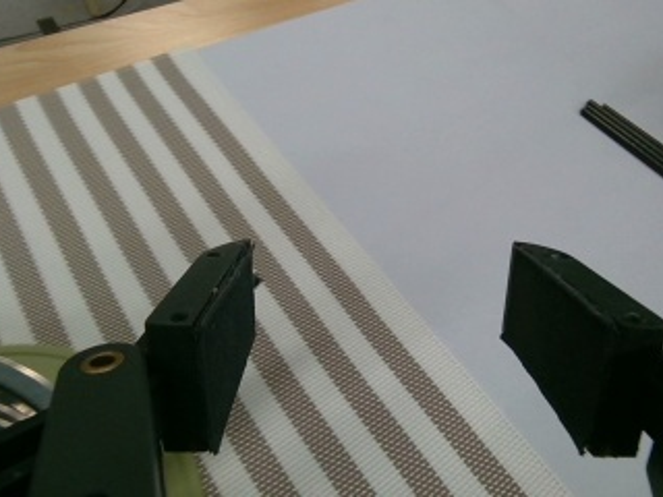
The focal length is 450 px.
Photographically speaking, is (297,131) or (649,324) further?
(297,131)

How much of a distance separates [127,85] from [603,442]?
0.289m

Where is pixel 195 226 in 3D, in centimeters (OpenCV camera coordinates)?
(-6.6, -1.1, 22.0)

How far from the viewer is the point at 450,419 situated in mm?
177

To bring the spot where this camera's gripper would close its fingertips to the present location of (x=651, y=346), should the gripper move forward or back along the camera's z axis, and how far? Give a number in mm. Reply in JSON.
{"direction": "back", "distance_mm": 46}

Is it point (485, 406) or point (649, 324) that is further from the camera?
point (485, 406)

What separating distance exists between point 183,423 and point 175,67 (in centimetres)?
26.1

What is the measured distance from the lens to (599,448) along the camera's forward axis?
73 millimetres

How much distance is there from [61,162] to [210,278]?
19.8 cm

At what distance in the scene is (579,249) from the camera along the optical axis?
0.226 meters

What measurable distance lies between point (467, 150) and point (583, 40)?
0.524 ft

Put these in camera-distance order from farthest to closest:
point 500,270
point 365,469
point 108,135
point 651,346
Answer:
point 108,135
point 500,270
point 365,469
point 651,346

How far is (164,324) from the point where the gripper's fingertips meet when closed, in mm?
57

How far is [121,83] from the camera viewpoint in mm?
270

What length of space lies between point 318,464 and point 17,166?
8.25 inches

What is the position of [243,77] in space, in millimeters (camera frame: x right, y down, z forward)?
(-54, -106, 279)

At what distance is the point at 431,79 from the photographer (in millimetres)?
289

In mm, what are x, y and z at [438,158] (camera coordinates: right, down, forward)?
(60, -51, 253)

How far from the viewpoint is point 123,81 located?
27.1 centimetres

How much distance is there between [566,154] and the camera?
0.261 m

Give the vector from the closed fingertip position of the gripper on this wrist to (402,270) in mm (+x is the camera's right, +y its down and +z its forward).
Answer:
(22, 3, 100)

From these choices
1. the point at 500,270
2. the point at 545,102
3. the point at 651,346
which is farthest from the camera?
the point at 545,102

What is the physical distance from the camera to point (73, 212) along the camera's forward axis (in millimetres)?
220

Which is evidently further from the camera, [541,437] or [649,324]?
[541,437]

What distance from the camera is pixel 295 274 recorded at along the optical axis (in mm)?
208

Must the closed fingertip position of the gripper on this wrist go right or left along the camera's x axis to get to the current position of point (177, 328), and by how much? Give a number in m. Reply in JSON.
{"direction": "left", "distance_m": 0.036}

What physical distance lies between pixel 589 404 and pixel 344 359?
4.82 inches
